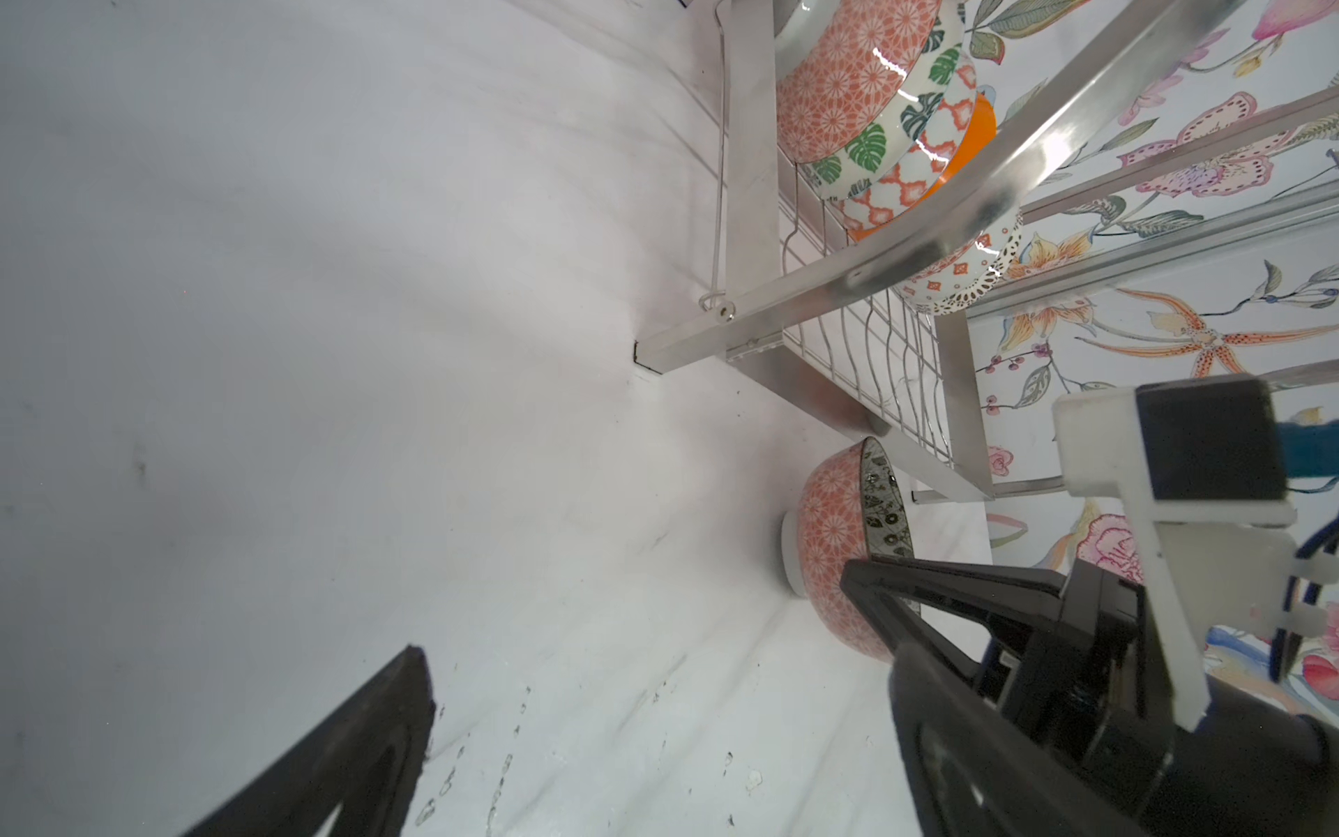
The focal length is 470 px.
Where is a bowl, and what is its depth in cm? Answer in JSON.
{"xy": [844, 82], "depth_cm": 25.1}
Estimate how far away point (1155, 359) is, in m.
0.663
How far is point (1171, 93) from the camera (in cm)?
50.8
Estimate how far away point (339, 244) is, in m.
0.148
